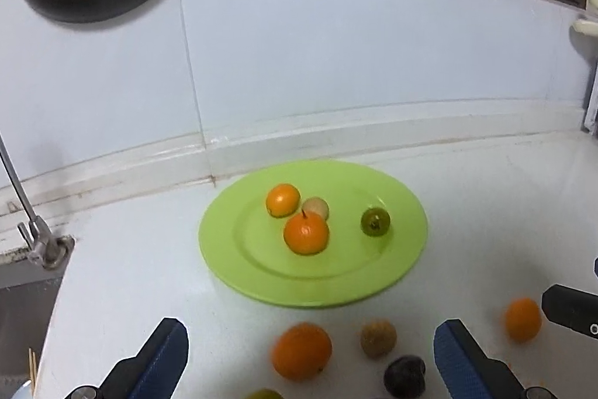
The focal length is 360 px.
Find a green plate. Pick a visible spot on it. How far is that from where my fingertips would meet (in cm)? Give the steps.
Where the fingertips would meet: at (310, 320), depth ≈ 13.1 cm
Green plate: at (245, 250), depth ≈ 33.0 cm
Ahead = object depth − fingertip depth = 33.0 − 13.1 = 19.9 cm
Right of the fingertips ≈ -6.1 cm
Down from the fingertips ≈ -1.3 cm
Total distance = √(ahead² + right² + down²) = √(19.9² + (-6.1)² + (-1.3)²) = 20.9 cm
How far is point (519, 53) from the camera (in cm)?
45.9
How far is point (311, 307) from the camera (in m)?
0.284
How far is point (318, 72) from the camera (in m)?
0.418
